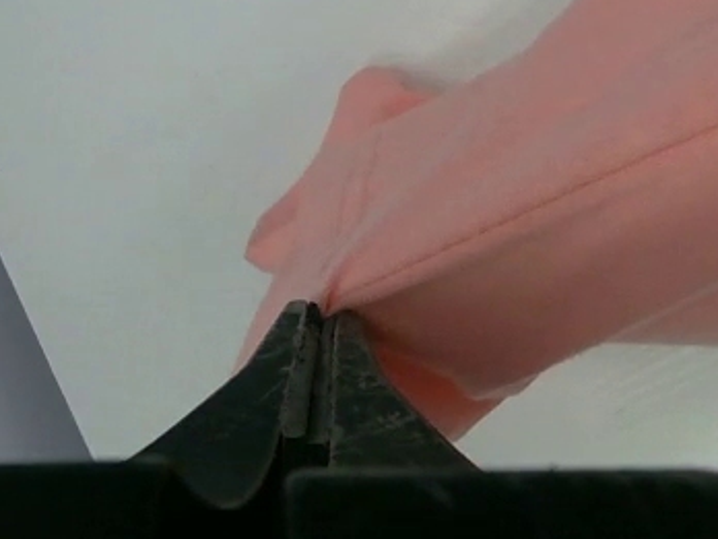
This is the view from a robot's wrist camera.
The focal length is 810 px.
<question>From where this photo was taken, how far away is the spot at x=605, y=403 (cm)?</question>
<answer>28 cm</answer>
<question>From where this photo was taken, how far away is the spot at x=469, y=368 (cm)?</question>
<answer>15 cm</answer>
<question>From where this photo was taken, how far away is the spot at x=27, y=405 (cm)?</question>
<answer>46 cm</answer>
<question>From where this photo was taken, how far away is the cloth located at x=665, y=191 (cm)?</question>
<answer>14 cm</answer>
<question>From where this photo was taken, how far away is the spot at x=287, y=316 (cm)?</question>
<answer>13 cm</answer>
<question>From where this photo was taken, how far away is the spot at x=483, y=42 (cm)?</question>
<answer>28 cm</answer>
